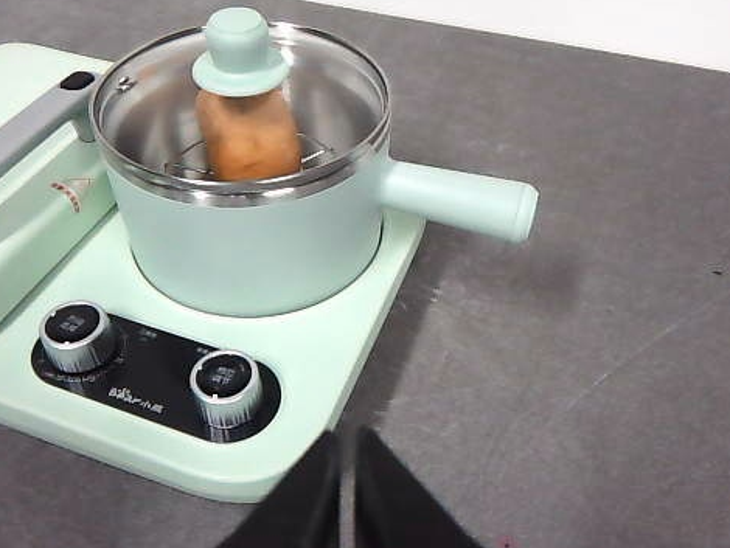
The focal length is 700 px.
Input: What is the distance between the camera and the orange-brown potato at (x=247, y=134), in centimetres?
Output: Approximately 36.8 centimetres.
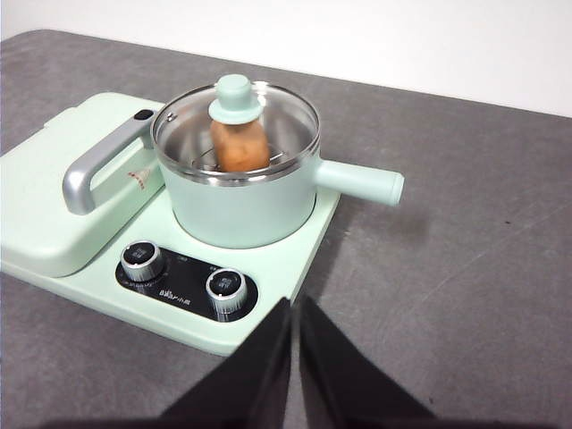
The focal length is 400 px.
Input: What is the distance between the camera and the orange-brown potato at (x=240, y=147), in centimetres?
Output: Approximately 37.5 centimetres.
